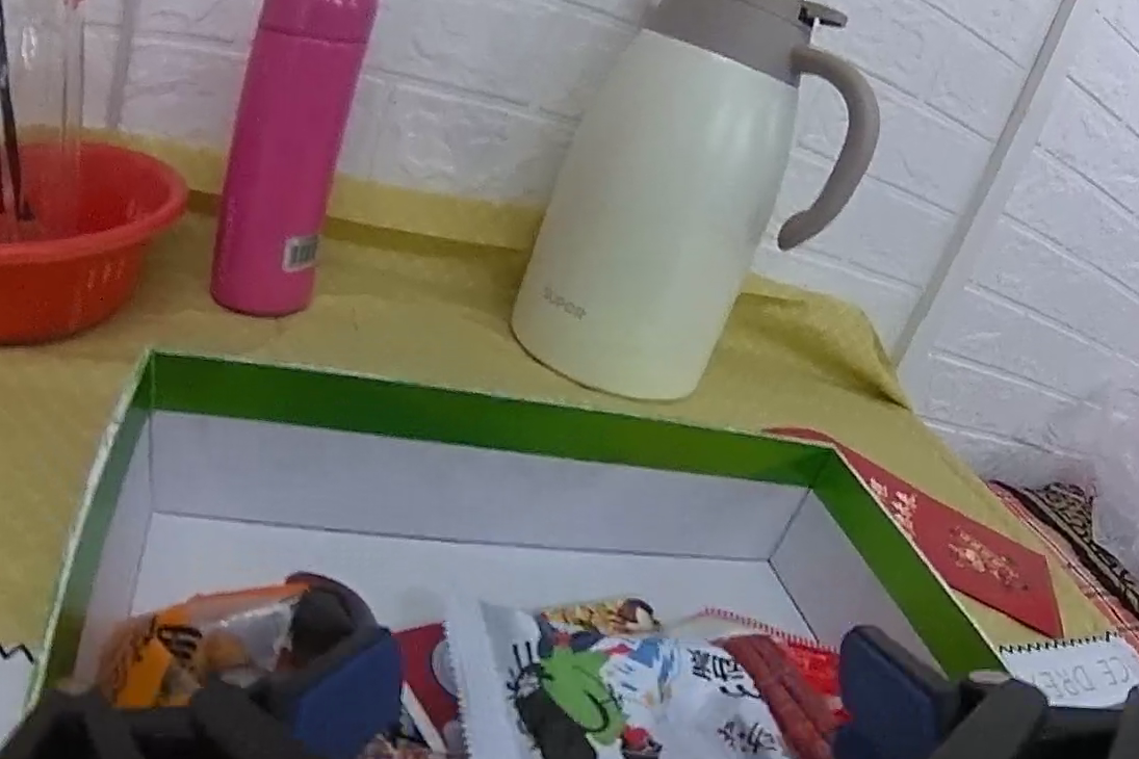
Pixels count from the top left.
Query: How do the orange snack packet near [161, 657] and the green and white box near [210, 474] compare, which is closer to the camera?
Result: the orange snack packet
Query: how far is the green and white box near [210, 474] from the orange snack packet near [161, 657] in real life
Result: 112 millimeters
